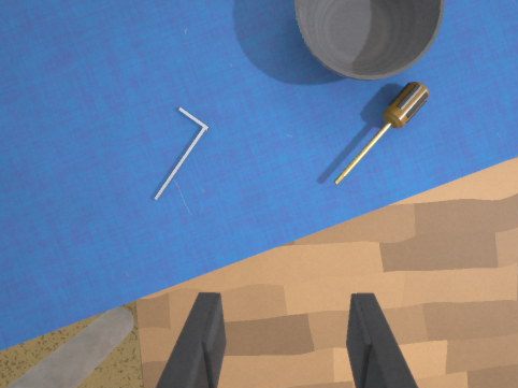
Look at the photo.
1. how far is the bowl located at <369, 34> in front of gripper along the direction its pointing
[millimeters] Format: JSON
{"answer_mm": 253}
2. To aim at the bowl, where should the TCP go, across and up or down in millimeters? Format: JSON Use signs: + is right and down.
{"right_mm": 75, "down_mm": -93}
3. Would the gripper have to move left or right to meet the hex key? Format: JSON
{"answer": "left"}
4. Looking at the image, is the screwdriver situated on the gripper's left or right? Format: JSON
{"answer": "right"}
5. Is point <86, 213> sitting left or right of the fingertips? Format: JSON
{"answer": "left"}
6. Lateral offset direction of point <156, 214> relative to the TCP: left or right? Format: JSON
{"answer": "left"}
